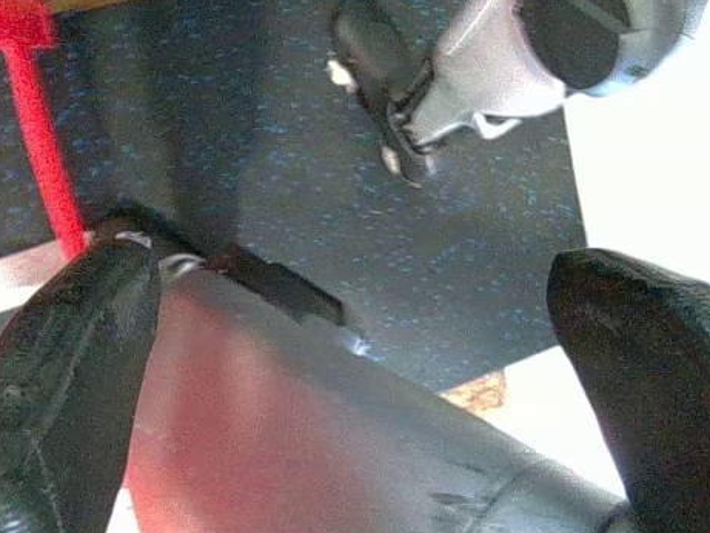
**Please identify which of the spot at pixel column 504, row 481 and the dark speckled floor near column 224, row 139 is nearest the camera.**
the spot at pixel column 504, row 481

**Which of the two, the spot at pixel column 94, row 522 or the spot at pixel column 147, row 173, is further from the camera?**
the spot at pixel column 147, row 173

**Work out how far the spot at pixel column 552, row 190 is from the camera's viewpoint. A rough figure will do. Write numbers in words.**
seventy-six centimetres

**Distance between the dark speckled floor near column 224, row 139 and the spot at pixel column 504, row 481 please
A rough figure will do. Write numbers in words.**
fifty-eight centimetres

